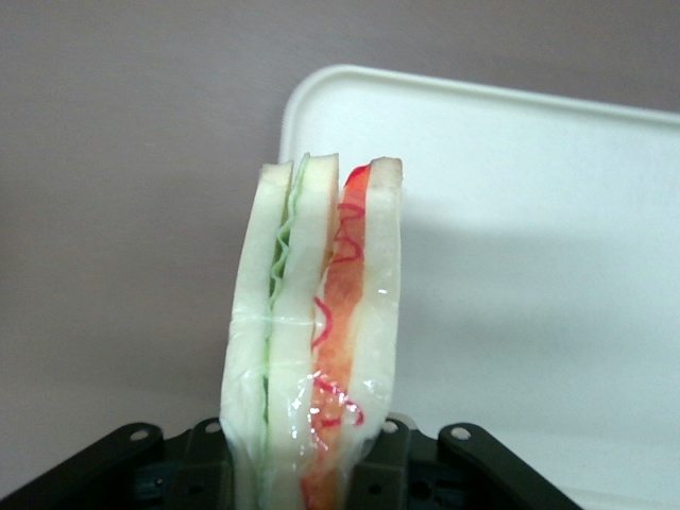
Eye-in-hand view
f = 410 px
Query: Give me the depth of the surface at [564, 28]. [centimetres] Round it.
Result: 23 centimetres
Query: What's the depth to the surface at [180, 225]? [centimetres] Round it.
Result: 26 centimetres
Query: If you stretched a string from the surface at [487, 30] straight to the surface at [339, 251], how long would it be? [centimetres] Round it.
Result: 19 centimetres
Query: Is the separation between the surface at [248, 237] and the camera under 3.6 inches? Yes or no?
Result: no
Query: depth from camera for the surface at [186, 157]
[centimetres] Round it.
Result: 25 centimetres
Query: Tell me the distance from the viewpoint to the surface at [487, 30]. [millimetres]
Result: 227 millimetres
